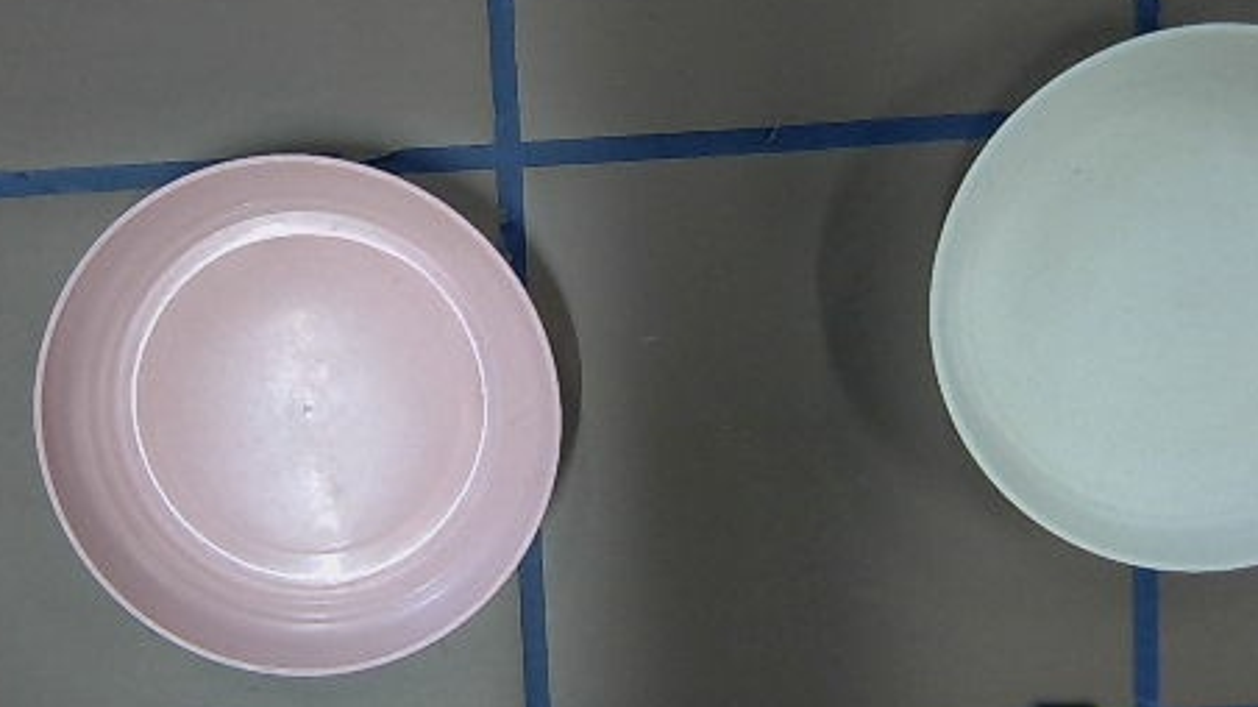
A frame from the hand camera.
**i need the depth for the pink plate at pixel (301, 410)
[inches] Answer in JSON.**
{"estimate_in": 20.2}

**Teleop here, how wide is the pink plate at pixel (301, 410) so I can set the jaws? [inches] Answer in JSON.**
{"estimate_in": 8.1}

